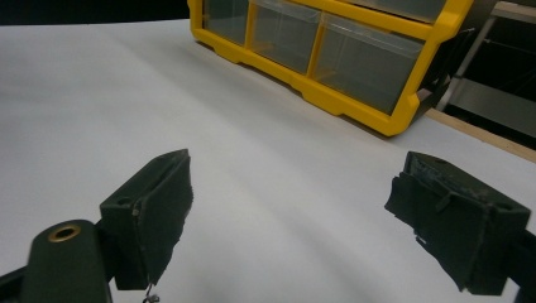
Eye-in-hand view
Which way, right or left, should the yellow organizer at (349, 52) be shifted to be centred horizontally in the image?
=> left
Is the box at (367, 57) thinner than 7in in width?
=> yes
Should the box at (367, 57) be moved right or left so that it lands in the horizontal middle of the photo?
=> left
